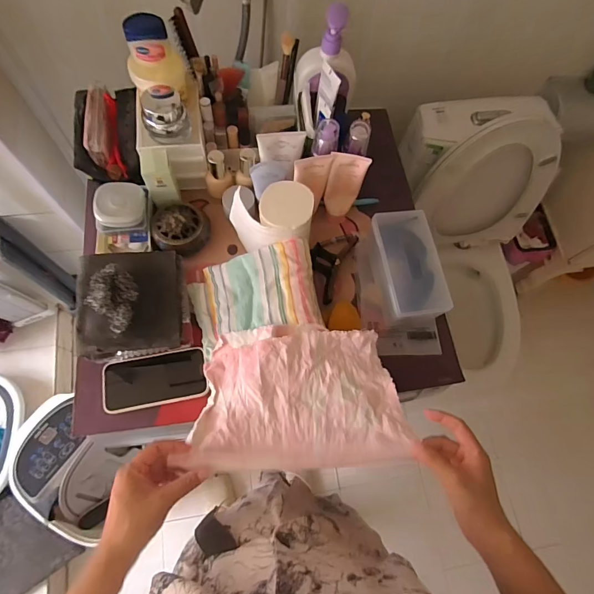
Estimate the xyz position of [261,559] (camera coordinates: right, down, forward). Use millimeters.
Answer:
(-33, 240, 351)

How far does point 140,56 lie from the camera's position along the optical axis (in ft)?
1.78

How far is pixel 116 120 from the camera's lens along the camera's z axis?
61.2 centimetres

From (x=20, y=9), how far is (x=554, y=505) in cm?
230.7

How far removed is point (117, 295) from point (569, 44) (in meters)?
1.17

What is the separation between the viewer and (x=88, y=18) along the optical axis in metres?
0.80

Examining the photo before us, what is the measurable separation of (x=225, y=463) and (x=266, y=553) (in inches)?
4.37

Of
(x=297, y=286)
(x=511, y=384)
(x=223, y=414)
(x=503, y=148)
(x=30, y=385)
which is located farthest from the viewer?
(x=511, y=384)

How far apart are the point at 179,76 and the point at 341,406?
54.7 cm

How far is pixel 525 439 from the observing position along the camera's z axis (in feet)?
5.55

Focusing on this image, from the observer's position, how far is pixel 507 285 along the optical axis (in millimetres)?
1141

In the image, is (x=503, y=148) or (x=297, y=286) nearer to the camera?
(x=297, y=286)

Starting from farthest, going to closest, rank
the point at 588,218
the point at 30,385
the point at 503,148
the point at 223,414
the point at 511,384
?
1. the point at 511,384
2. the point at 588,218
3. the point at 30,385
4. the point at 503,148
5. the point at 223,414

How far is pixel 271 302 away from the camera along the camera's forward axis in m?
0.55

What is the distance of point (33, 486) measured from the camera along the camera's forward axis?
3.000 feet

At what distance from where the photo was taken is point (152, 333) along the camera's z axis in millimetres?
543

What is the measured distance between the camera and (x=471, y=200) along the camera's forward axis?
0.99 m

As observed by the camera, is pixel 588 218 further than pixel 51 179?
Yes

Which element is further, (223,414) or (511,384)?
(511,384)

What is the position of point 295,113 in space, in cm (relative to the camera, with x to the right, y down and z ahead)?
(-0.2, -32.1, 67.1)

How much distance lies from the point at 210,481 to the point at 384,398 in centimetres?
95.8

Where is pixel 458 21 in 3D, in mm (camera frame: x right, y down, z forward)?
(354, -602, 839)

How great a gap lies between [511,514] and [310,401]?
1742mm
